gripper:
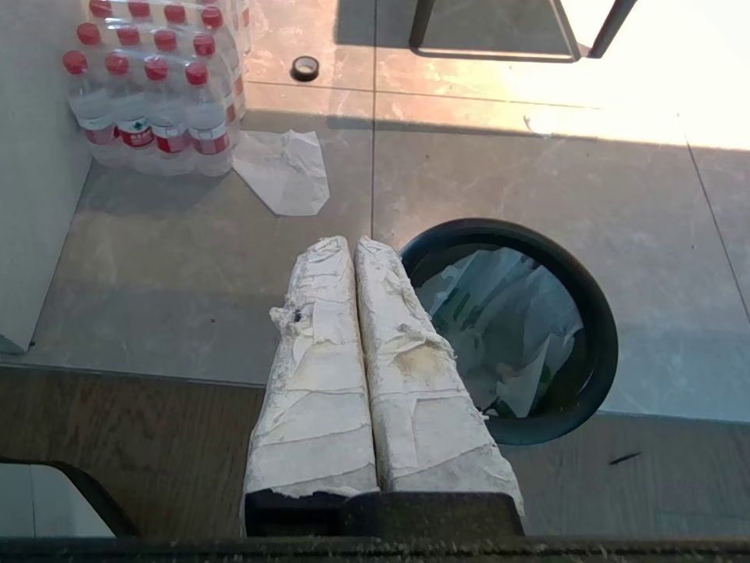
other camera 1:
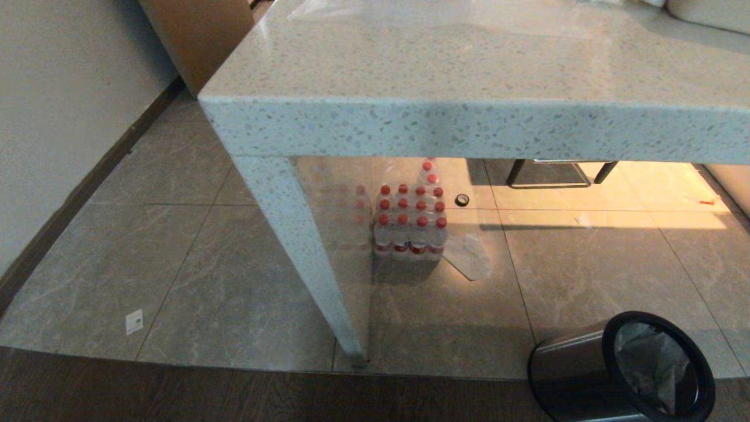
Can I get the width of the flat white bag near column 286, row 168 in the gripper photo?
About 16.0 cm.

